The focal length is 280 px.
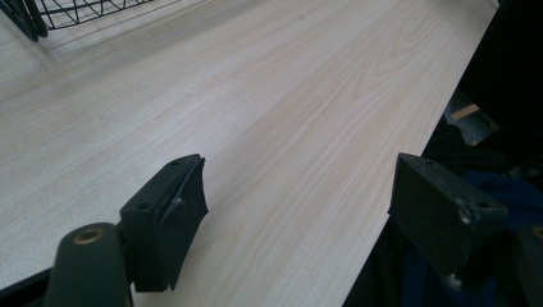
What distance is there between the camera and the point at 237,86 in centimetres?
18.2

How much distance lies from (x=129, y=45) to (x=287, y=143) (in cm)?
11.2

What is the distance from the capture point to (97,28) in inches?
6.28

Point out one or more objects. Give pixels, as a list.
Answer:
- basket [65,9]

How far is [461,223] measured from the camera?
0.222ft

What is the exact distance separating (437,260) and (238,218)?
9.6 cm

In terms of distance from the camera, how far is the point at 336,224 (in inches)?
6.70

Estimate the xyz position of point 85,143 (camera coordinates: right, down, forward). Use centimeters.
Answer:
(-9.1, -0.5, 13.4)

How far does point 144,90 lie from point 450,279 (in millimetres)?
161

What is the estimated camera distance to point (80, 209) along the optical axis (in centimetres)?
12.3

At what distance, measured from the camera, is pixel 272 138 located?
177mm

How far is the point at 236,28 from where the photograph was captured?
20.1 centimetres

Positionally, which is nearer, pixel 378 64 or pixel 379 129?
pixel 379 129

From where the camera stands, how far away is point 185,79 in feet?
0.55

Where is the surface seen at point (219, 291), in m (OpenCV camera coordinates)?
(-0.025, 0.066, 0.132)

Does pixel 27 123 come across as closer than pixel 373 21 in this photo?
Yes

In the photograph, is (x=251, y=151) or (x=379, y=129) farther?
(x=379, y=129)
